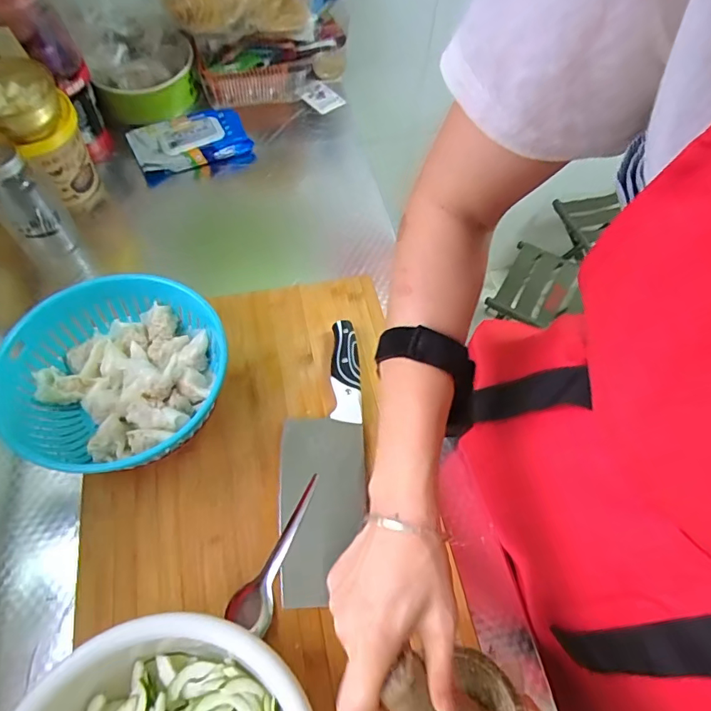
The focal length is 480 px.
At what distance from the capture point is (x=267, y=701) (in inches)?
14.97

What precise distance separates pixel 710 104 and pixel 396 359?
0.208m

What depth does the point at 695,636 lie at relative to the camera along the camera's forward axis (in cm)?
27.7

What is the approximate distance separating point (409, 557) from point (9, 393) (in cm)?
41.5

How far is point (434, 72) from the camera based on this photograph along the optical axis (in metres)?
1.044

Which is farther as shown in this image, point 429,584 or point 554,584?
point 554,584

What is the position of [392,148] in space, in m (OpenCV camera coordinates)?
(0.089, -0.495, 1.150)

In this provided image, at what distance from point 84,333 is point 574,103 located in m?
0.526

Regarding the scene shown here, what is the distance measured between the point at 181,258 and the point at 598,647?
2.623ft

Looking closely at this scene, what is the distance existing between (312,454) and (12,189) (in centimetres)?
48.8

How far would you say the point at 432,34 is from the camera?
95.8 cm

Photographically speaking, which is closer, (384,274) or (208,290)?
(384,274)

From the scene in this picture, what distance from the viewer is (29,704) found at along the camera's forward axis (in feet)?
1.110

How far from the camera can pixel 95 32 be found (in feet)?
2.267

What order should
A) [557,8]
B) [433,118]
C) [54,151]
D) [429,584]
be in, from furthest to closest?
[433,118] → [54,151] → [429,584] → [557,8]

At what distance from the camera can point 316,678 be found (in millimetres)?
421

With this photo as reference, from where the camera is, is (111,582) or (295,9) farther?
(295,9)

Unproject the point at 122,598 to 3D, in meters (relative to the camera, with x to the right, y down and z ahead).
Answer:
(-0.214, 0.223, 0.441)

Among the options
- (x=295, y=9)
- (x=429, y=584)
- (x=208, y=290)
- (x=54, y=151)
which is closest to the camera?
(x=429, y=584)

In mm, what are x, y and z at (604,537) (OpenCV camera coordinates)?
(162, 119, 314)

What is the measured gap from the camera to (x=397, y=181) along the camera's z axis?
1.243m

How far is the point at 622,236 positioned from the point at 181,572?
45.7 cm

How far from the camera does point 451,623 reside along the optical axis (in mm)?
279
